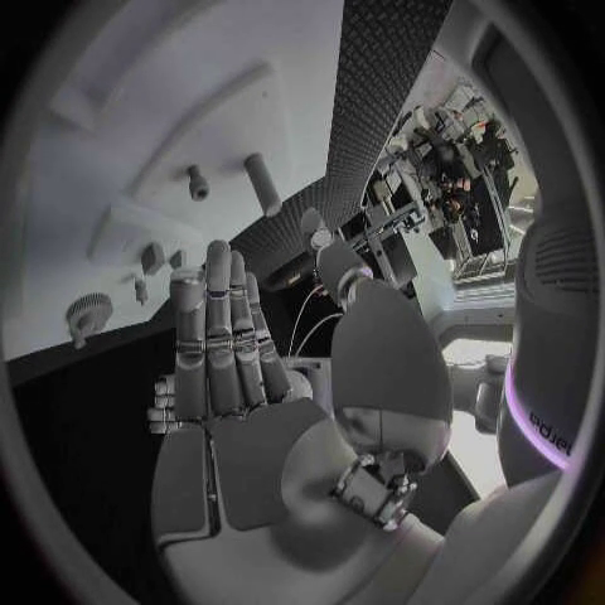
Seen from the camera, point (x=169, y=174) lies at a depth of 0.09m.
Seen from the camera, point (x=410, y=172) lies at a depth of 2.16m.
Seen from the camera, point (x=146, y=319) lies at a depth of 0.26m.
